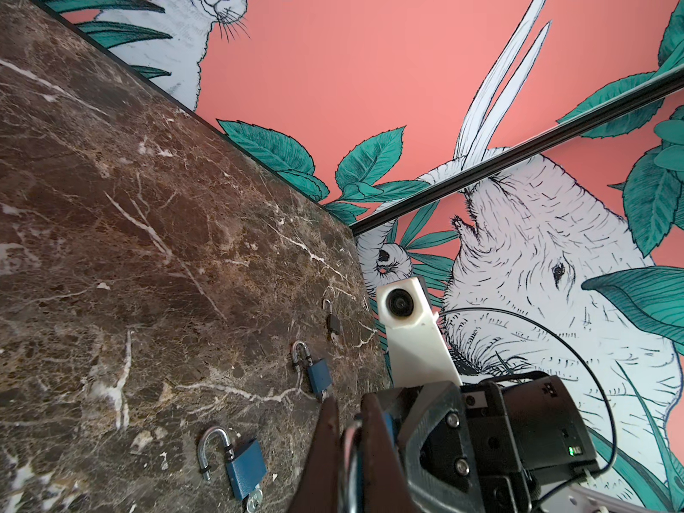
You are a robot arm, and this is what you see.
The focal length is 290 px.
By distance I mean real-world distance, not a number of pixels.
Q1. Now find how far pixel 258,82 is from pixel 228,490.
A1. 49.2 cm

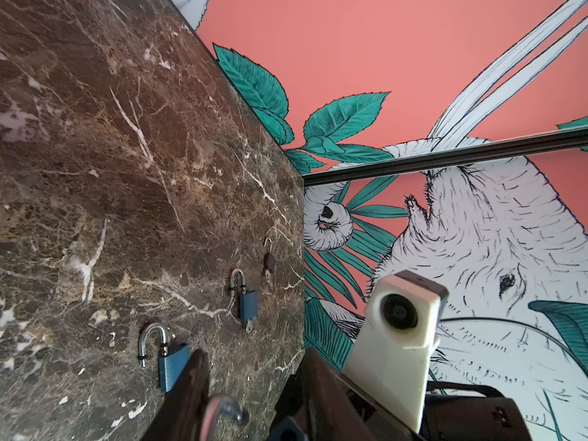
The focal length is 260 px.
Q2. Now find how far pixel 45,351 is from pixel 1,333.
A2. 3.3 cm

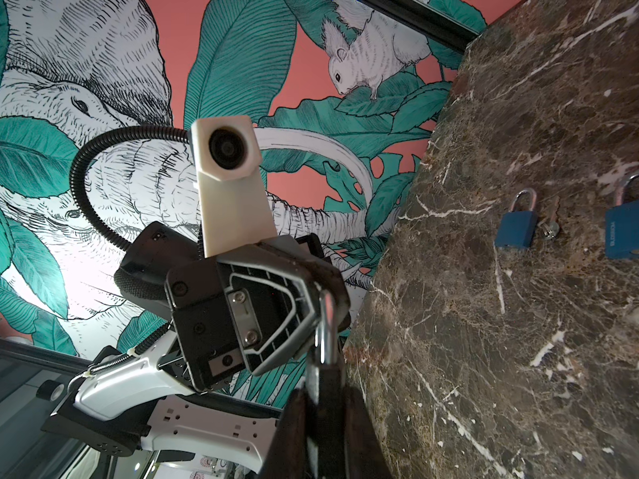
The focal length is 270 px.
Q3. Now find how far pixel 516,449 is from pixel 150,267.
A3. 33.2 cm

